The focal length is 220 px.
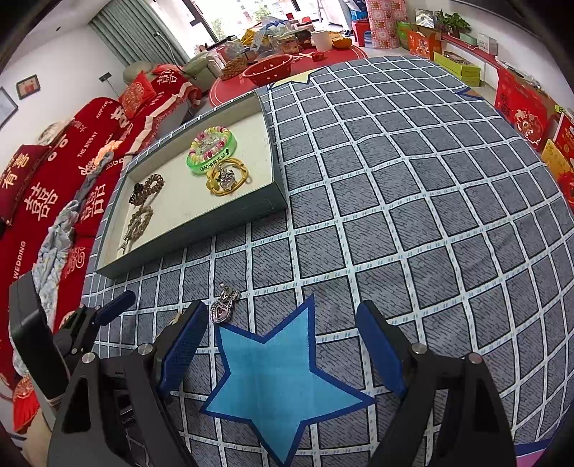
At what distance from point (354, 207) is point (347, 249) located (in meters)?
0.04

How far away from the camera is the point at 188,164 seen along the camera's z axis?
263 mm

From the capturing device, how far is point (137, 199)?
0.940ft

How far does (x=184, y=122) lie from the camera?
1.74 metres

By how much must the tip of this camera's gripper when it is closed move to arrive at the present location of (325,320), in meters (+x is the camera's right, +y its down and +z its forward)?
(0.029, 0.014, 0.013)

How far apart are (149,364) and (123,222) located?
34.2 centimetres

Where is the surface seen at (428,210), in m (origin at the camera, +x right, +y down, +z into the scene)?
(0.116, -0.028, 0.144)

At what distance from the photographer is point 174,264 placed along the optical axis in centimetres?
21.8

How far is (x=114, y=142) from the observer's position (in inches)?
41.86

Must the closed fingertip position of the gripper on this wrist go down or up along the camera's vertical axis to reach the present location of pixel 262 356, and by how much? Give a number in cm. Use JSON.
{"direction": "down", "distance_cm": 4.4}

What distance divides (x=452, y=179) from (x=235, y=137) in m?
0.27

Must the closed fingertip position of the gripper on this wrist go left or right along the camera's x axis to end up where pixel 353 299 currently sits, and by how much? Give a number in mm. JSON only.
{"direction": "right", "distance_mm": 48}

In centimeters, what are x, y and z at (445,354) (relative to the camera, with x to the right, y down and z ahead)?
(10.6, 7.0, 10.0)

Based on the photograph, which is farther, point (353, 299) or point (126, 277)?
point (126, 277)

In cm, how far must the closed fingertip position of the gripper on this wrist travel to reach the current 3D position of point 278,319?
3.1

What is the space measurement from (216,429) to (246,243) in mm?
167

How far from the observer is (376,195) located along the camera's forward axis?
0.17 m

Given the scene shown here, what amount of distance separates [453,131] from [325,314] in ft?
0.77

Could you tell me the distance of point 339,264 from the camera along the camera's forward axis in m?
0.15

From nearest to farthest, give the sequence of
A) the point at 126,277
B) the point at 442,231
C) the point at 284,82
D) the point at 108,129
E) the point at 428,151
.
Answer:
the point at 442,231 → the point at 428,151 → the point at 126,277 → the point at 284,82 → the point at 108,129

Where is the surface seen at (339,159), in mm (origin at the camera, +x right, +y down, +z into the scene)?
(56, -83, 197)

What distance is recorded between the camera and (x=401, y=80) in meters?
0.23

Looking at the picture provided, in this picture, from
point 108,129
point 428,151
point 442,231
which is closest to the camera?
point 442,231

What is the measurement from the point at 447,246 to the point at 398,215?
0.153ft

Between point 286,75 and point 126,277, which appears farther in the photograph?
point 286,75

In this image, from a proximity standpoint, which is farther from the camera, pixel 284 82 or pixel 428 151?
pixel 284 82

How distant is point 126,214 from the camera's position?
0.32 meters
